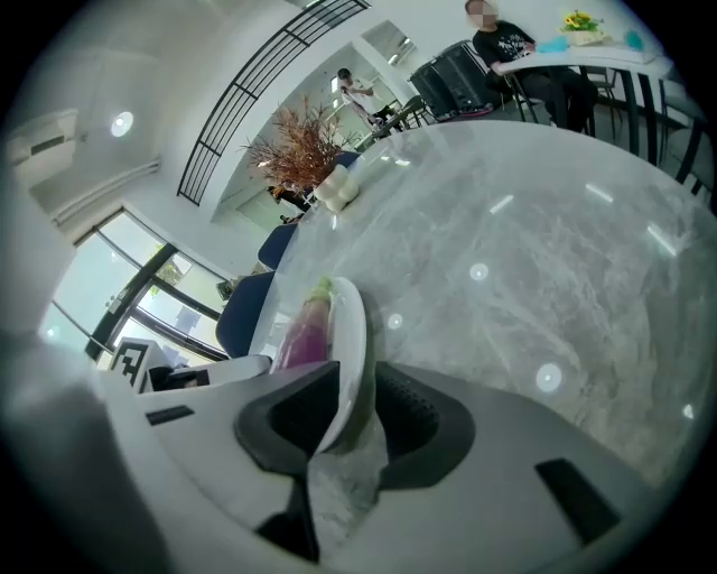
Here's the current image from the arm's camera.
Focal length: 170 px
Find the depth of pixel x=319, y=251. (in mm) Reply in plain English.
The depth of pixel x=319, y=251 is 348 mm.
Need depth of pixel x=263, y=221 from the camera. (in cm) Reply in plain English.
The distance from the camera to pixel x=263, y=221 is 509.0 cm.
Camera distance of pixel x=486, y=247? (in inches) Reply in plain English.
Looking through the camera, pixel x=486, y=247 is about 4.1 in away.
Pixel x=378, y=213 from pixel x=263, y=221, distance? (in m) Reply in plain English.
A straight line from pixel x=378, y=213 to pixel x=263, y=221 would be 6.088 m long.
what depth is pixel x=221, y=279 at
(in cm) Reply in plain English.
Pixel x=221, y=279 sits 343.7 cm from the camera.
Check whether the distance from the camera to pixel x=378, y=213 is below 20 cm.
No.
